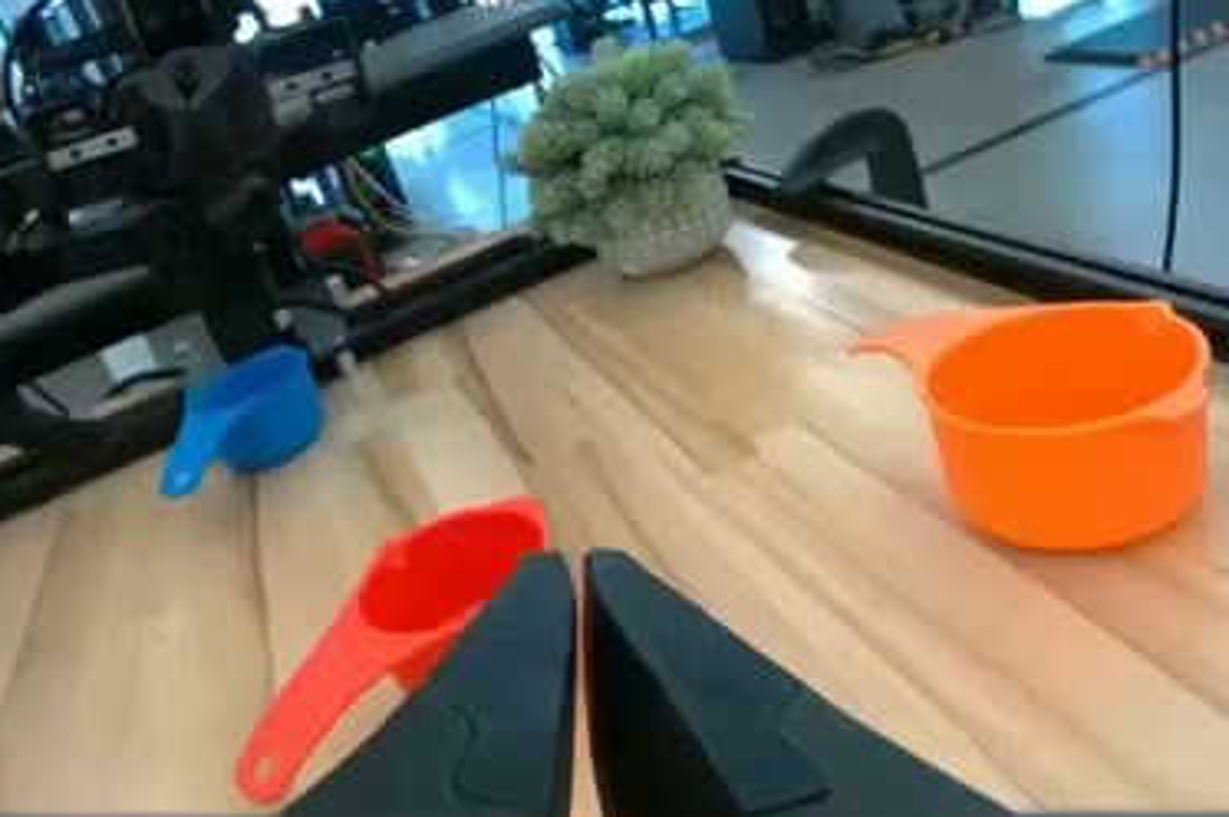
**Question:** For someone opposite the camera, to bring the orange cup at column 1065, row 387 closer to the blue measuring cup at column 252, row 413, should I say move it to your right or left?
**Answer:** right

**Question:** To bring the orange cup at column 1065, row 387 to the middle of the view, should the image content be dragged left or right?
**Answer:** left

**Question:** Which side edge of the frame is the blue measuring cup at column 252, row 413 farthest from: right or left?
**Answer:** right

